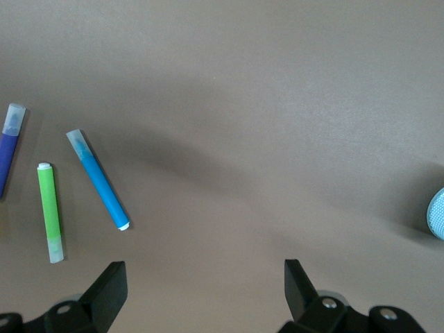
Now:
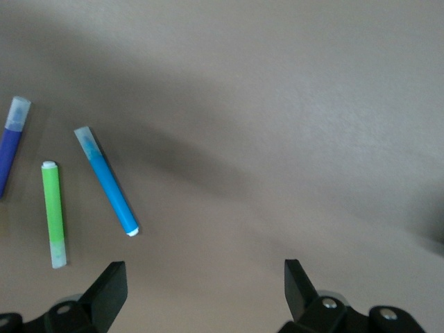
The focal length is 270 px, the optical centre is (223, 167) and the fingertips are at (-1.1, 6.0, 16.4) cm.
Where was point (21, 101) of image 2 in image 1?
[17, 108]
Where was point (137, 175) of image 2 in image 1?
[128, 173]
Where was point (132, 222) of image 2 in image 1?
[123, 217]
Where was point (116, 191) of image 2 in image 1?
[107, 189]
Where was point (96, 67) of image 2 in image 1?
[85, 74]
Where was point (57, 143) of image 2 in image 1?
[51, 146]
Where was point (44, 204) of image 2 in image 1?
[40, 203]
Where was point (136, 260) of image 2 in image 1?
[129, 254]
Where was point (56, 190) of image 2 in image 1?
[51, 189]
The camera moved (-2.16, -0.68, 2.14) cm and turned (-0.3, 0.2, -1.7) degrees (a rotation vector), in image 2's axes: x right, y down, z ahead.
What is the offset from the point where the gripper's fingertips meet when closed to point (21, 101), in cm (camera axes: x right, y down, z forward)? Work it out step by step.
In image 1: (17, 108)
Lens distortion: small
Without the rotation = (17, 108) rotated by (0.3, -0.2, 1.7) degrees = (17, 100)
Disparity in x = 17 - 21 = -4 px, too small to triangulate
Depth ≈ 28.1 cm
Right of the camera ≈ -21.3 cm
Down from the camera ≈ -7.0 cm
Offset = (right, down, depth) - fingertips = (-21.3, -7.0, 28.1) - (-1.1, 6.0, 16.4) = (-20.2, -13.0, 11.7) cm
Between the fingers? no
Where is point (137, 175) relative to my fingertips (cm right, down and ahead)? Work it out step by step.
In image 1: (128, 173)
Lens distortion: small, but there's too little parallax to triangulate reliably
Depth ≈ 30.0 cm
Right of the camera = (x - centre x) · depth / focal length = (137 - 223) · 30.0 / 270 = -9.6 cm
Down from the camera = (y - centre y) · depth / focal length = (175 - 167) · 30.0 / 270 = 0.9 cm
Offset = (right, down, depth) - fingertips = (-9.6, 0.9, 30.0) - (-1.1, 6.0, 16.4) = (-8.5, -5.1, 13.6) cm
Between the fingers? no
